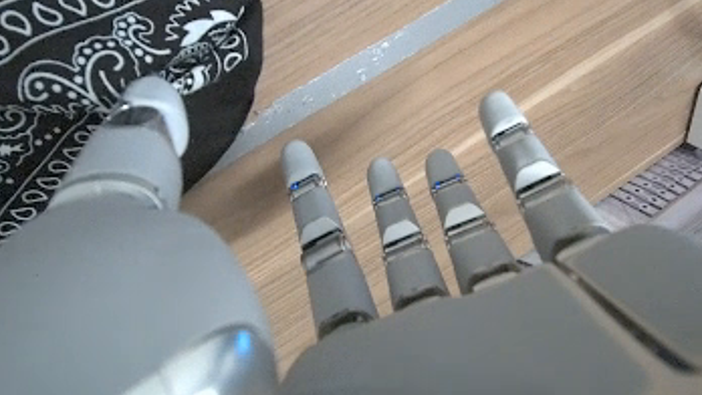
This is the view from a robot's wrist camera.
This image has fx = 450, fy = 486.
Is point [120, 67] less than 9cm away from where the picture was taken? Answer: no
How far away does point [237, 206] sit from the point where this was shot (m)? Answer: 0.284
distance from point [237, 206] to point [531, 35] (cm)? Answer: 23.5
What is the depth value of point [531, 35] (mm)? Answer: 320
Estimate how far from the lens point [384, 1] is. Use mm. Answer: 258
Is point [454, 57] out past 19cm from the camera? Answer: yes
